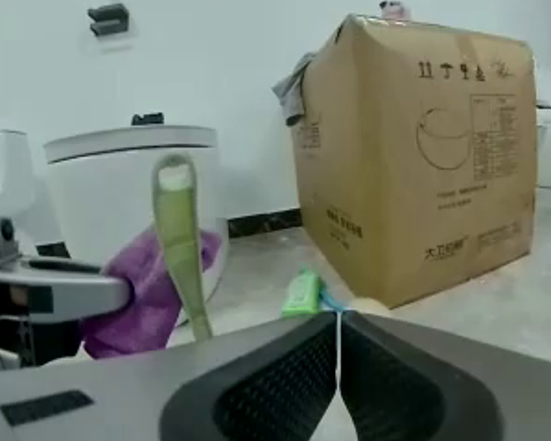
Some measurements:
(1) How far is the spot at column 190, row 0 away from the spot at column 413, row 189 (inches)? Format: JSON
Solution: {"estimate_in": 50.0}
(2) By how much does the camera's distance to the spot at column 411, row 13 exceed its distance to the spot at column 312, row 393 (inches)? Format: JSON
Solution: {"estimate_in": 40.1}
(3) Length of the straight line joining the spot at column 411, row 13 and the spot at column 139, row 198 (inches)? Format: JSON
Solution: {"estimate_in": 60.9}
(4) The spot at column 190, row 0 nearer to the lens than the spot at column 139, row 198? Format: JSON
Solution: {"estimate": false}
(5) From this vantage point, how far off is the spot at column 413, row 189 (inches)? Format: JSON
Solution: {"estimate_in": 20.0}
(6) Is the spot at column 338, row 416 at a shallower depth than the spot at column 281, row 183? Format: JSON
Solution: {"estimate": true}
